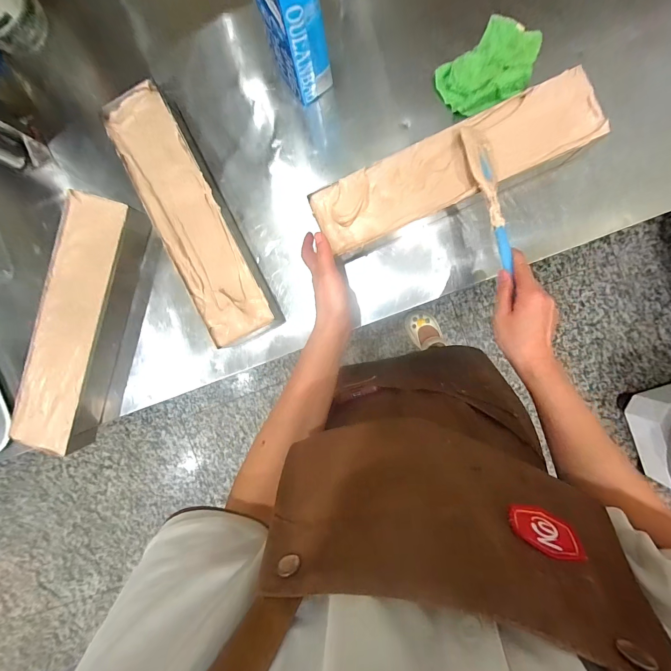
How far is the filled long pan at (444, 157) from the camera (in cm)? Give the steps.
Endpoints: (321, 231), (597, 98)
Physical size ≈ 45.1 cm
Size in pixels = sqrt((597 - 321)^2 + (231 - 98)^2) = 306 px
Focal length ≈ 330 px
Depth = focal length * physical size / size in pixels = 330 * 45.1 / 306 = 48.6 cm
